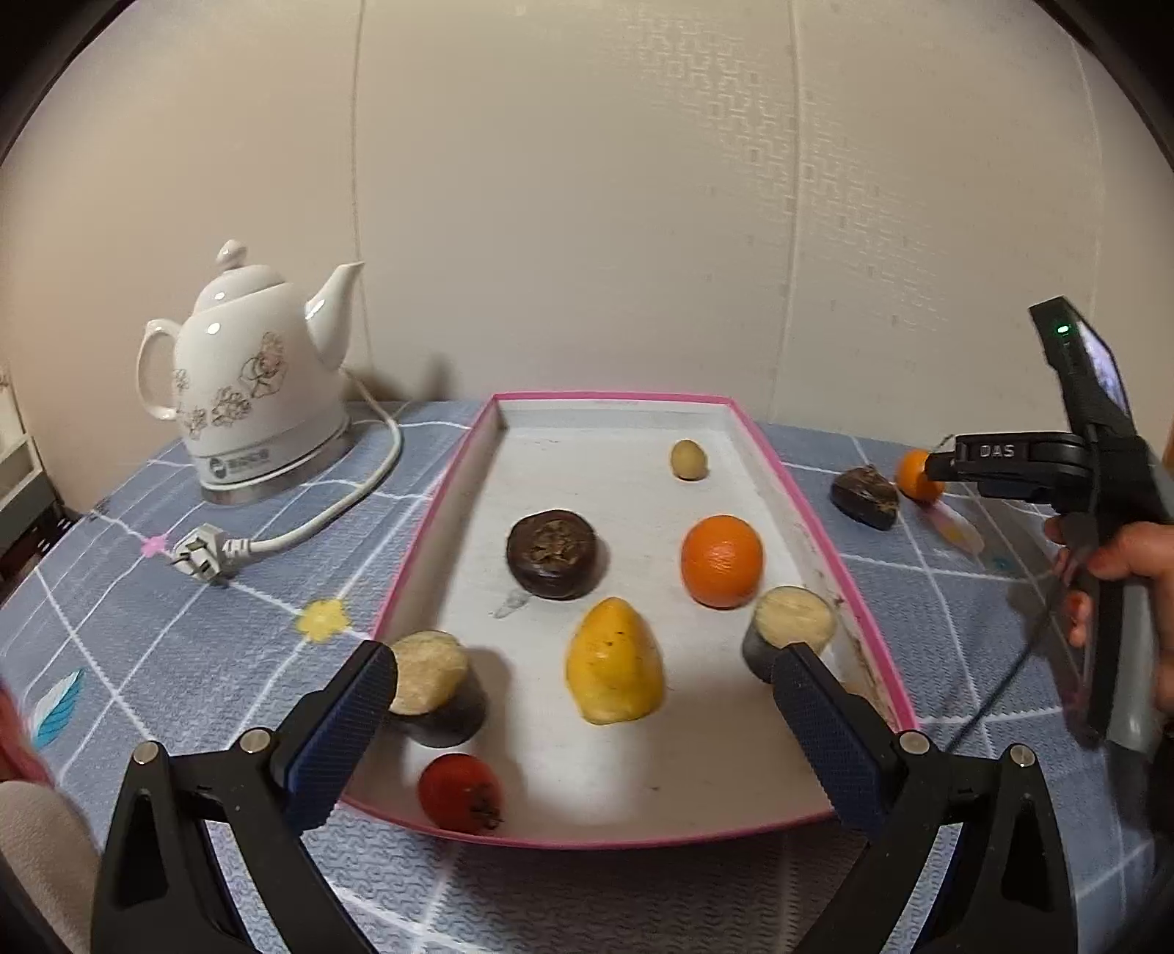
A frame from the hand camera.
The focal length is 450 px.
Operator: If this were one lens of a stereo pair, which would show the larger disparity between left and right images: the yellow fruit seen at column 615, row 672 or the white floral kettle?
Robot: the yellow fruit
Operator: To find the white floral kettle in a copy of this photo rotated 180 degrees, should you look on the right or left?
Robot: right
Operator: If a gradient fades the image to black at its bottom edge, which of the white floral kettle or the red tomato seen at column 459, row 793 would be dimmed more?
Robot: the red tomato
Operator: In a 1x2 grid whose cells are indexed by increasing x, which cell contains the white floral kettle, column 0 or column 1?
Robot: column 0
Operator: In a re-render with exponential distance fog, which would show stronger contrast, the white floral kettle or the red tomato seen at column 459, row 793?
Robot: the red tomato
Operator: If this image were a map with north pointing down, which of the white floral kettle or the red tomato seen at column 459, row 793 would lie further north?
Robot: the red tomato
